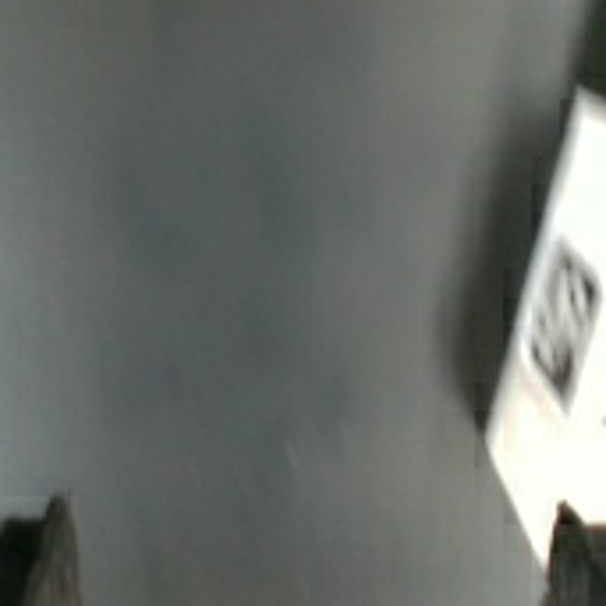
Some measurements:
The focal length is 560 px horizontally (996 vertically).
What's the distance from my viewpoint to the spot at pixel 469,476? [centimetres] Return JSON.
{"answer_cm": 17.0}
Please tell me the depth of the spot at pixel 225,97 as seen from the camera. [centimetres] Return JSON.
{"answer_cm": 13.7}
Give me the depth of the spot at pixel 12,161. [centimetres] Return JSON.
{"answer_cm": 13.4}
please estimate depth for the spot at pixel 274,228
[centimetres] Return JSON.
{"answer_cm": 14.6}
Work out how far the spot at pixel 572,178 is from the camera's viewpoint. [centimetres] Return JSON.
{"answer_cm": 14.7}
